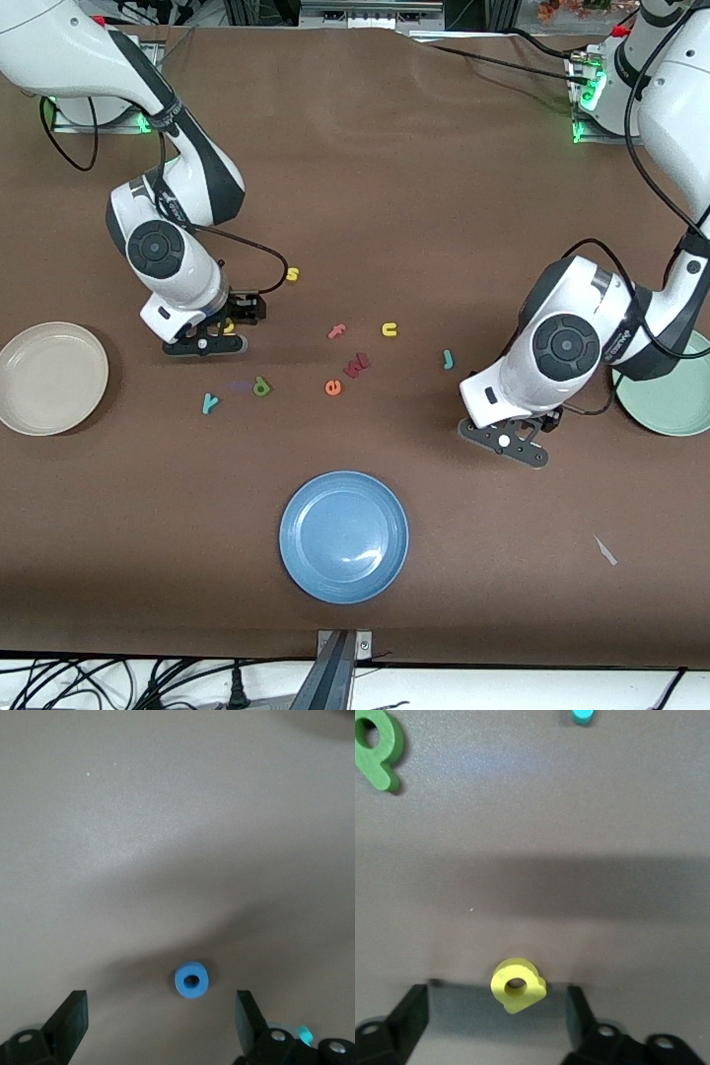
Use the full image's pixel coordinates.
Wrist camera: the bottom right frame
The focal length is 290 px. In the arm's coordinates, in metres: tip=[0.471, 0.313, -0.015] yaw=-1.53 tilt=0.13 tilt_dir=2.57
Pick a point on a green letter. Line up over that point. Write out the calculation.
Green letter: at (371, 743)
Going straight down, the gripper lands at: (499, 997)
Gap right in the image ≈ -0.053 m
Gap up in the image ≈ 0.130 m
Image right, in the arm's axes = (cos(yaw), sin(yaw)) = (cos(-1.53), sin(-1.53)) = (0.041, -0.999)
Image up, in the arm's axes = (-sin(yaw), cos(yaw)) = (0.999, 0.041)
Move = gap right × image right + gap up × image up = -0.053 × (0.041, -0.999) + 0.130 × (0.999, 0.041) = (0.128, 0.058) m
New position = tip + move = (0.471, 0.313) + (0.128, 0.058) = (0.599, 0.371) m
Length of the move = √(0.128² + 0.058²) = 0.141 m
Lined up already (within 0.02 m)? 0.141 ≥ 0.02, so no
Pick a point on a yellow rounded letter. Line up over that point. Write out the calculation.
Yellow rounded letter: at (517, 985)
Going straight down, the gripper lands at: (499, 997)
Gap right in the image ≈ 0.010 m
Gap up in the image ≈ 0.012 m
Image right, in the arm's axes = (cos(yaw), sin(yaw)) = (cos(-1.53), sin(-1.53)) = (0.041, -0.999)
Image up, in the arm's axes = (-sin(yaw), cos(yaw)) = (0.999, 0.041)
Move = gap right × image right + gap up × image up = 0.010 × (0.041, -0.999) + 0.012 × (0.999, 0.041) = (0.012, -0.009) m
New position = tip + move = (0.471, 0.313) + (0.012, -0.009) = (0.483, 0.304) m
Length of the move = √(0.012² + (-0.009)²) = 0.015 m
Lined up already (within 0.02 m)? 0.015 < 0.02, so yes
